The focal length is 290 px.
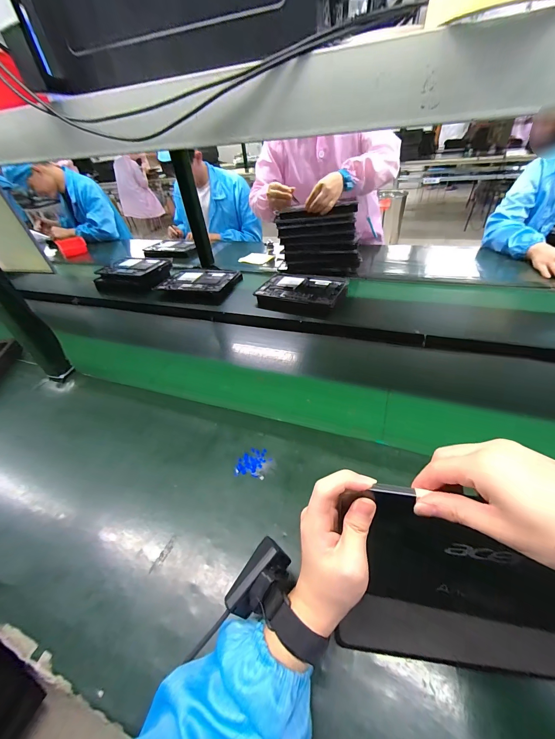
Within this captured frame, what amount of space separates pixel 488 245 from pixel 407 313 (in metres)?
0.407

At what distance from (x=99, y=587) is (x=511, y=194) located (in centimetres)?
162.2

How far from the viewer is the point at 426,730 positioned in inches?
10.30

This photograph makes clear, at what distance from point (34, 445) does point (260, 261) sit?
95.8cm

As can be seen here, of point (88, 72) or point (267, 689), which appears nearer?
point (267, 689)

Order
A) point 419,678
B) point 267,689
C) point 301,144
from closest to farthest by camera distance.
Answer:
point 267,689
point 419,678
point 301,144

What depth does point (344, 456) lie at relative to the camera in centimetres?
47.4

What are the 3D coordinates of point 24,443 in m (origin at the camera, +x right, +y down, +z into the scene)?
(-0.538, 0.158, 0.615)

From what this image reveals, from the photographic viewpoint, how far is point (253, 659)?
0.243 metres

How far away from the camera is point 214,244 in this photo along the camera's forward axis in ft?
4.970

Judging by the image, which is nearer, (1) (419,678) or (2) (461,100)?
(2) (461,100)

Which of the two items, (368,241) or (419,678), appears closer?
(419,678)

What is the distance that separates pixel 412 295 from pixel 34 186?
191.1 centimetres

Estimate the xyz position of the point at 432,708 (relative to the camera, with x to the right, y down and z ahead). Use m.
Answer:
(0.145, 0.318, 0.271)

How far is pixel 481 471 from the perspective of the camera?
0.650 ft

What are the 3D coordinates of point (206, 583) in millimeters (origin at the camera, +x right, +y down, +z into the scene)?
(-90, 270, 366)

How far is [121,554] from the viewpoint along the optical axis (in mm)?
395

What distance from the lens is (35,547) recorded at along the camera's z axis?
0.409 metres

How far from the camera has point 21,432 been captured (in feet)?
2.065

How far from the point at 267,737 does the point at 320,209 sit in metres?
0.992

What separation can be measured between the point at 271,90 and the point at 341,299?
0.689 metres

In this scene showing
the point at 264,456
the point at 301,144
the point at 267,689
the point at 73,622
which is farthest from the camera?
the point at 301,144

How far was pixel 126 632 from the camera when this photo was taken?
0.329 meters
